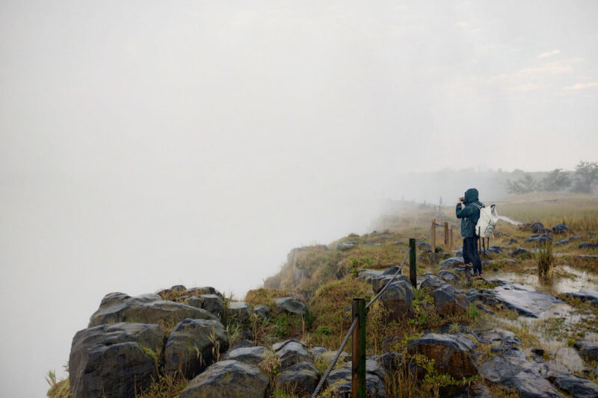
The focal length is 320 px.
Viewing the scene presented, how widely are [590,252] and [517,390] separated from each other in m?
12.1

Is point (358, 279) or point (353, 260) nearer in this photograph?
point (358, 279)

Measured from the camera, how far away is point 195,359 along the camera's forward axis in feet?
19.4

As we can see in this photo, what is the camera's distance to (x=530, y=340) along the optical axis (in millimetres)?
6391

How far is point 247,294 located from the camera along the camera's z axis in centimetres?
1106

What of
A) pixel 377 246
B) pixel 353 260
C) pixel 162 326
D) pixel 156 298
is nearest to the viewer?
pixel 162 326

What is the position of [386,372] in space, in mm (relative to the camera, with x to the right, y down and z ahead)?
(1461, 2910, 5395)

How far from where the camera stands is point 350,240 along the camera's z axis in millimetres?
23109

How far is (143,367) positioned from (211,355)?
1.23 metres

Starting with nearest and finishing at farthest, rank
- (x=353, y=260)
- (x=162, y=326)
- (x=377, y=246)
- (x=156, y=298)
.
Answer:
(x=162, y=326) < (x=156, y=298) < (x=353, y=260) < (x=377, y=246)

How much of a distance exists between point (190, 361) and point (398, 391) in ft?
11.7

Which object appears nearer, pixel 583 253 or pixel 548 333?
pixel 548 333

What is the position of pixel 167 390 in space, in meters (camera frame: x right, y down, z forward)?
(-2.18, 3.19, 5.33)

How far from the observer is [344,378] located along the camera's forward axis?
15.7 feet

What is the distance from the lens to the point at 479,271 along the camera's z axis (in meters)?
11.2

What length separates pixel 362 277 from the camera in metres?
11.8

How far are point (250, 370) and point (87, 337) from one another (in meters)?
3.09

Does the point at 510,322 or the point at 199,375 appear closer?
the point at 199,375

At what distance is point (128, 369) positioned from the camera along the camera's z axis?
544 centimetres

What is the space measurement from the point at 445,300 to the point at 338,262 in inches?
304

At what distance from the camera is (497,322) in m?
7.53

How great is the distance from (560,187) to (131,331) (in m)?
93.6

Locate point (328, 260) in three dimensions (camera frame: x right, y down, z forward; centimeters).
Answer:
(151, 317, 1641)
